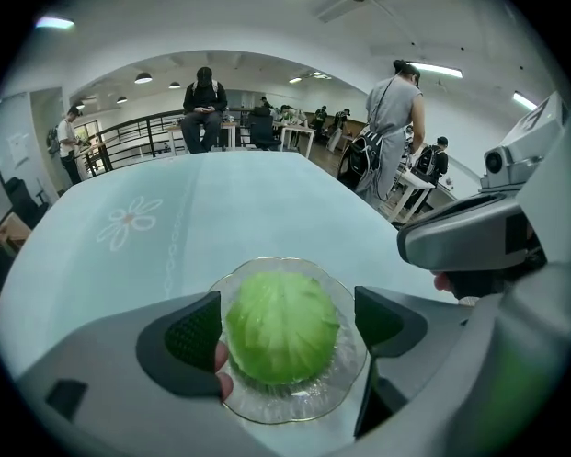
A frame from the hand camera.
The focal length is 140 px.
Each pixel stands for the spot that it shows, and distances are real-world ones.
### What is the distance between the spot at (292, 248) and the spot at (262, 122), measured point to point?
111.8 in

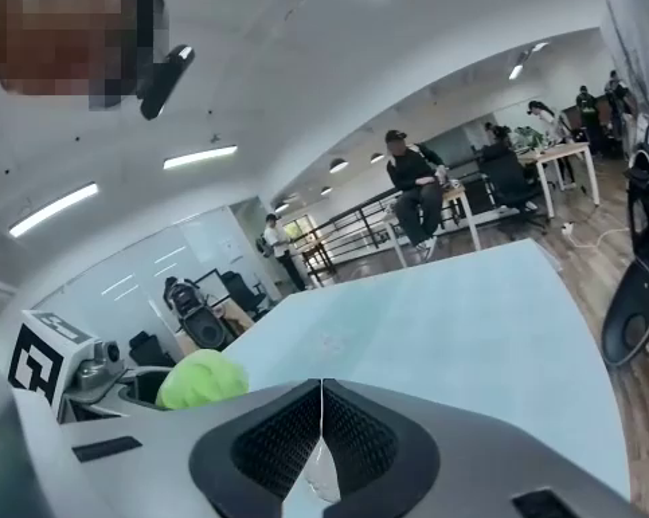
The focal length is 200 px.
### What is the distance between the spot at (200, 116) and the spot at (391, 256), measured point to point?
153.4 in

